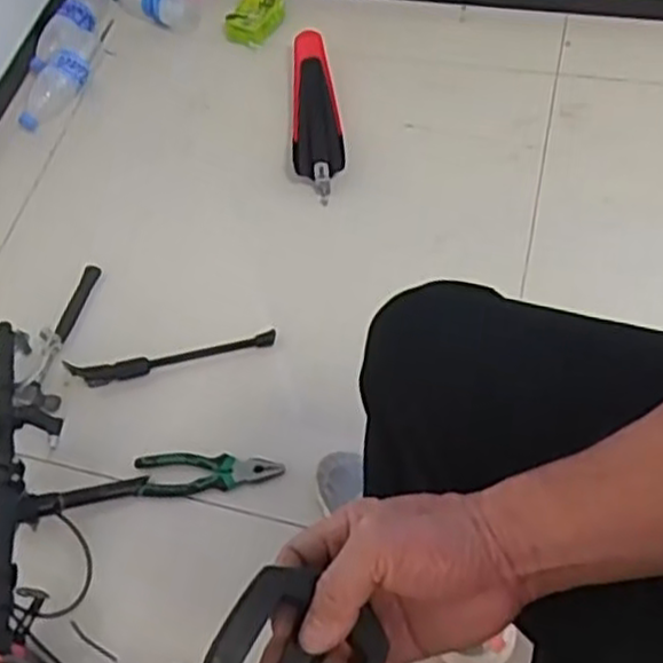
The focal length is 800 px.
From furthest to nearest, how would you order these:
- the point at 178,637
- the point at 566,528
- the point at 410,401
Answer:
the point at 178,637 → the point at 410,401 → the point at 566,528

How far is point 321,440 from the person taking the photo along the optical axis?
1.01m

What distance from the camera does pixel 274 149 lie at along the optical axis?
1.19 metres

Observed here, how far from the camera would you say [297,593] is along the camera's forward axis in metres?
0.43

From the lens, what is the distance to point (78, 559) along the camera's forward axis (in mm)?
986

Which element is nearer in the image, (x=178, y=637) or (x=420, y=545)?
(x=420, y=545)

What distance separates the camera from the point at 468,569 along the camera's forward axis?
16.28 inches

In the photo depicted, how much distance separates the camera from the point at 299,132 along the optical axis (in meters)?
1.22

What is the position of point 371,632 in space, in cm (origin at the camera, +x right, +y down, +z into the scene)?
(2.1, 15.8, 43.8)

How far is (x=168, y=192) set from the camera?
1225 mm

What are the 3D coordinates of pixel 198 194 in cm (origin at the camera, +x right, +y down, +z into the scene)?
(-20.4, -21.1, 121.9)

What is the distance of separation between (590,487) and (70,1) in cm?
125.3

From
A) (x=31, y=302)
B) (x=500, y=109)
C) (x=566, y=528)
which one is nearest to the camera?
(x=566, y=528)

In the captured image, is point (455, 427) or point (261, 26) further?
point (261, 26)

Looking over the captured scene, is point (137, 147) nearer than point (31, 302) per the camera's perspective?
No

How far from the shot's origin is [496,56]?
4.266 ft

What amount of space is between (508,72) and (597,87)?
138 millimetres

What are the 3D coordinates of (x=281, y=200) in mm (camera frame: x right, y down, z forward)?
(-77, -198, 1208)

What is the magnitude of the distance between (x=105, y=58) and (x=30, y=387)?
603 millimetres

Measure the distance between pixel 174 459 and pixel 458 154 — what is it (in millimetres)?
611

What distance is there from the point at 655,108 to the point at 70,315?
0.93m

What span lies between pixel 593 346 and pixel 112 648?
71.3cm

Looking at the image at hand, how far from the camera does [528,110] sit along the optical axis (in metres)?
1.25
